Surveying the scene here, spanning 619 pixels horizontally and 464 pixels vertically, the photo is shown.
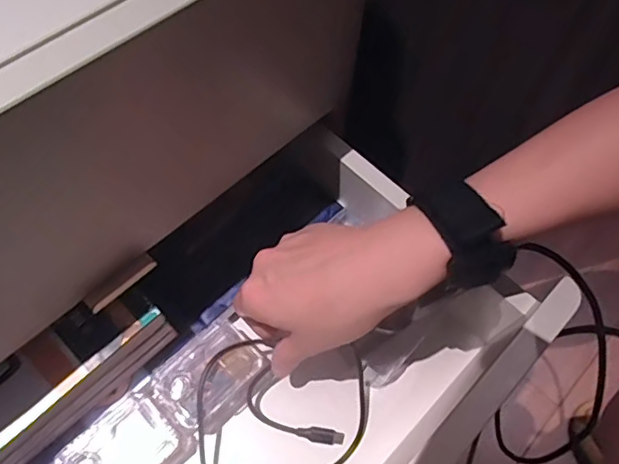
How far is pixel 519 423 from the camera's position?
1.796 ft

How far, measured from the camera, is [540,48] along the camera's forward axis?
394 mm

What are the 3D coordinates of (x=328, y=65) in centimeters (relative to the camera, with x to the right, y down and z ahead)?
(1.4, -12.2, 37.5)

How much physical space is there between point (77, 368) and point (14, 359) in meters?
0.037

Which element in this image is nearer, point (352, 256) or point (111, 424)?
point (352, 256)

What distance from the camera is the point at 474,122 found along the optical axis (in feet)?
1.449

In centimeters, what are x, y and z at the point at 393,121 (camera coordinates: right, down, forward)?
(7.8, -10.2, 47.4)

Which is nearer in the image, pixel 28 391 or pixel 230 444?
pixel 28 391

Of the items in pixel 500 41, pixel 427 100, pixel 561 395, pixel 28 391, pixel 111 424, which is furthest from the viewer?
pixel 561 395

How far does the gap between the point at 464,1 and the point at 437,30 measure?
28 millimetres

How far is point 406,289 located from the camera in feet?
0.845

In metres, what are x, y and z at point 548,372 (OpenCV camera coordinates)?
(0.270, 0.158, 0.577)

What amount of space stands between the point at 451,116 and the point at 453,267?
233 mm

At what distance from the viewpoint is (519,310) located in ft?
1.137

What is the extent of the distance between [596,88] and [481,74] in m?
0.099

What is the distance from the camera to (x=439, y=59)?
418mm

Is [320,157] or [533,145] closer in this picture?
[533,145]

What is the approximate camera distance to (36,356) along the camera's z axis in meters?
0.309

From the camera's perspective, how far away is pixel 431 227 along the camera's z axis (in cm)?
25.8

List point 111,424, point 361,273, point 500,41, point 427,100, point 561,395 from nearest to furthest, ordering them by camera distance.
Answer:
point 361,273 → point 111,424 → point 500,41 → point 427,100 → point 561,395

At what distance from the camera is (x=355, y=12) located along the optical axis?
0.342 metres

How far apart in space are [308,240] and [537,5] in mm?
248

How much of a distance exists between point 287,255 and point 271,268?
1.2 centimetres
